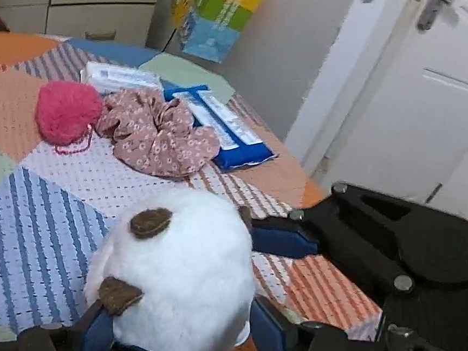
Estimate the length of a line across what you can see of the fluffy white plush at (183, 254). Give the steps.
Actual size ≈ 6.9 cm
Edge pixels: (151, 350), (205, 191)
Apparent size = √((205 - 151)² + (350 - 191)²) = 168 px
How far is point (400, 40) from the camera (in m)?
0.672
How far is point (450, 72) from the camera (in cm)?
81.2
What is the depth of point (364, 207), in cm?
17.3
